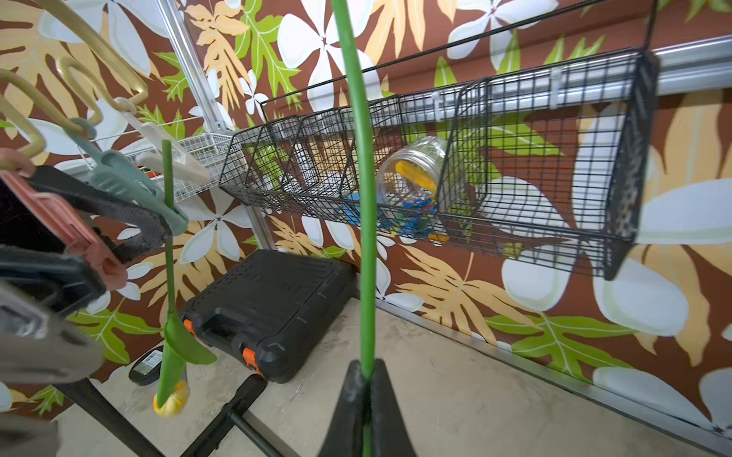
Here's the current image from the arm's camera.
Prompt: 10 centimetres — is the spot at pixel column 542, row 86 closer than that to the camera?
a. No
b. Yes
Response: a

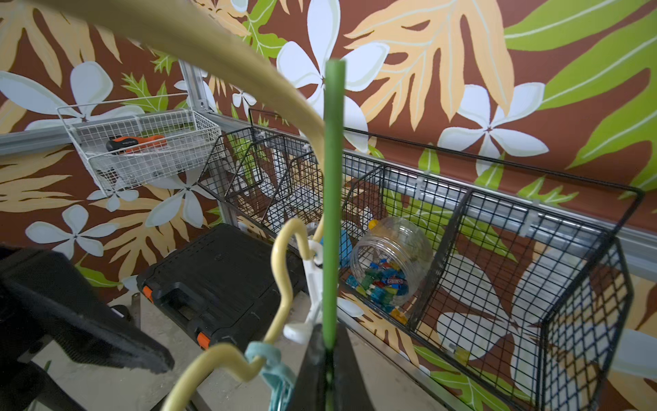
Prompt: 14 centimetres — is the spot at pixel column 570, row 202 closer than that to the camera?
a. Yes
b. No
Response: b

